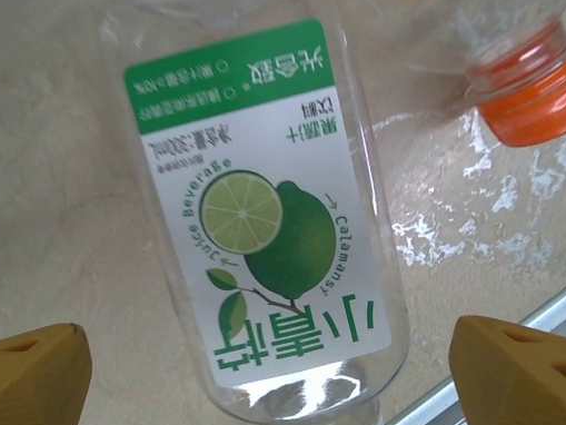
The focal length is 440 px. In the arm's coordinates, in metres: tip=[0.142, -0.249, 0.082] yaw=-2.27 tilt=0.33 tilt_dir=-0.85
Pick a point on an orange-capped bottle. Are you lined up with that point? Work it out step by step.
Orange-capped bottle: pixel (534, 100)
Where the gripper would land: (261, 292)
Error right in the image ~ 0.072 m
Error up in the image ~ 0.053 m
Image right, in the arm's axes = (cos(yaw), sin(yaw)) = (cos(-2.27), sin(-2.27)) = (-0.644, -0.765)
Image up, in the arm's axes = (-sin(yaw), cos(yaw)) = (0.765, -0.644)
Move = error right * image right + error up * image up = 0.072 * (-0.644, -0.765) + 0.053 * (0.765, -0.644) = (-0.006, -0.089) m
Target = tip + move = (0.142, -0.249) + (-0.006, -0.089) = (0.136, -0.338) m
Length of the move = sqrt((-0.006)**2 + (-0.089)**2) = 0.089 m
Lined up (within 0.02 m)? 0.089 >= 0.02, so no
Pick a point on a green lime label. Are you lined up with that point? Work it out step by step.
Green lime label: pixel (261, 217)
Where the gripper would land: (261, 292)
Error right in the image ~ 0.000 m
Error up in the image ~ 0.021 m
Image right, in the arm's axes = (cos(yaw), sin(yaw)) = (cos(-2.27), sin(-2.27)) = (-0.644, -0.765)
Image up, in the arm's axes = (-sin(yaw), cos(yaw)) = (0.765, -0.644)
Move = error right * image right + error up * image up = 0.000 * (-0.644, -0.765) + 0.021 * (0.765, -0.644) = (0.016, -0.014) m
Target = tip + move = (0.142, -0.249) + (0.016, -0.014) = (0.158, -0.263) m
Length of the move = sqrt(0.016**2 + (-0.014)**2) = 0.021 m
Lined up (within 0.02 m)? 0.021 >= 0.02, so no
